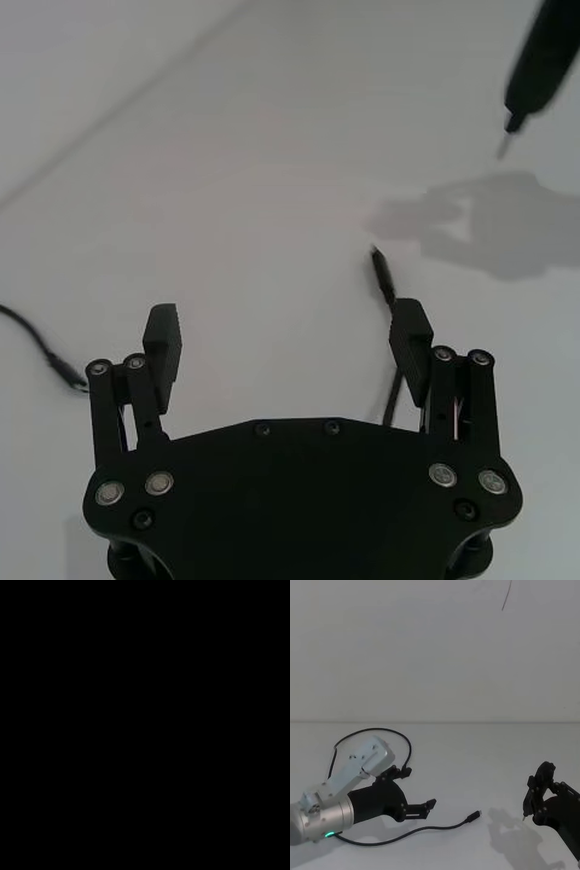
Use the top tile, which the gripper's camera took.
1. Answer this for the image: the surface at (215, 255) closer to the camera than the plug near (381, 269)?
no
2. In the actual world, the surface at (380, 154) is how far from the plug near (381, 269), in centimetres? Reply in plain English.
The estimated distance from the plug near (381, 269) to the surface at (380, 154) is 12 centimetres.
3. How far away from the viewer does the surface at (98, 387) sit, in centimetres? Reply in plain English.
The surface at (98, 387) has a depth from the camera of 14 centimetres.
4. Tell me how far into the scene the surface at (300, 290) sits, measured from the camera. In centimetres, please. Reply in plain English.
From the lens, the surface at (300, 290) is about 32 centimetres away.
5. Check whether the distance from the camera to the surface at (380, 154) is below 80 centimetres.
yes
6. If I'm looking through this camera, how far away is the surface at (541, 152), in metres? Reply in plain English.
The surface at (541, 152) lies at roughly 0.35 metres from the camera.
